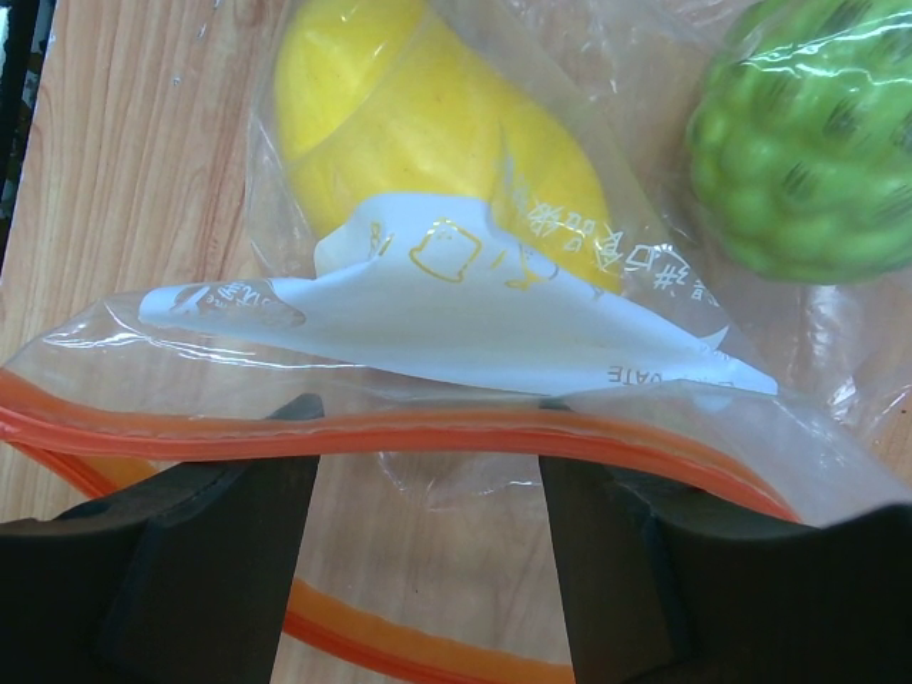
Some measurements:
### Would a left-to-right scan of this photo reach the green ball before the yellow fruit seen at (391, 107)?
no

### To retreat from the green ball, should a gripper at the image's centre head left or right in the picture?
left

